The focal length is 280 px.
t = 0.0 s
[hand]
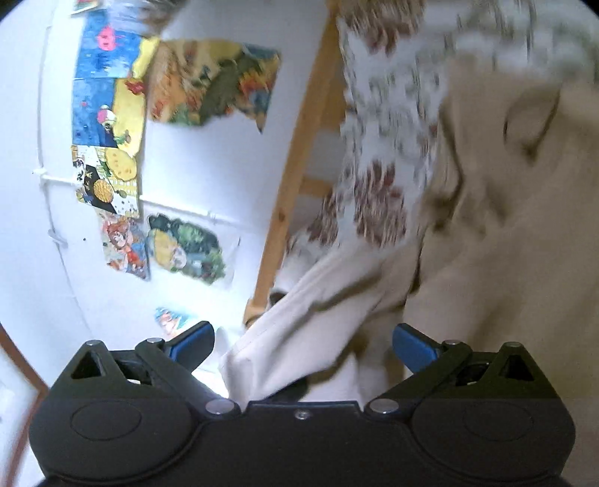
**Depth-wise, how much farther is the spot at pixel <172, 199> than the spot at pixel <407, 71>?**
52.7 centimeters

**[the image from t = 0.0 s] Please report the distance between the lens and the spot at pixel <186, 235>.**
90.6 centimeters

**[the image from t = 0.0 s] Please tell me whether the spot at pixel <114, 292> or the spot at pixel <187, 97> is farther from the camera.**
The spot at pixel <114, 292>

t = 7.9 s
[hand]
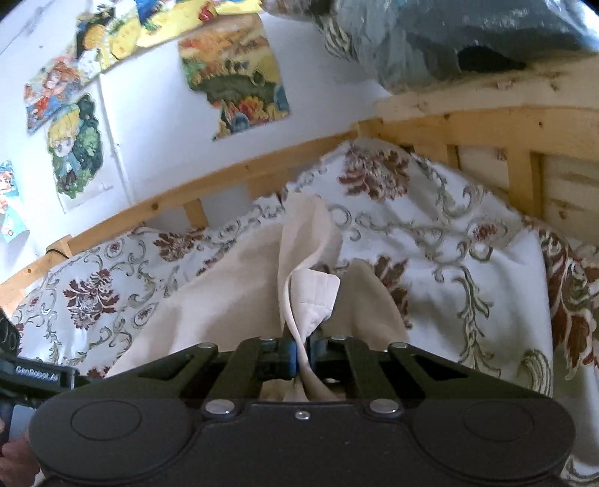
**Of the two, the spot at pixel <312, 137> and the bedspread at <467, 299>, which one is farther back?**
The spot at pixel <312, 137>

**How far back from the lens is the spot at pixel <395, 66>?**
37.5 centimeters

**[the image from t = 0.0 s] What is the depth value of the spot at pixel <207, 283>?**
102.9 centimeters

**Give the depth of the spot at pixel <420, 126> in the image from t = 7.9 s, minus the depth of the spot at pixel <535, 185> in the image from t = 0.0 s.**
32.4 centimeters

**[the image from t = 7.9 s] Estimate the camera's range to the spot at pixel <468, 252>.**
23.0 centimeters

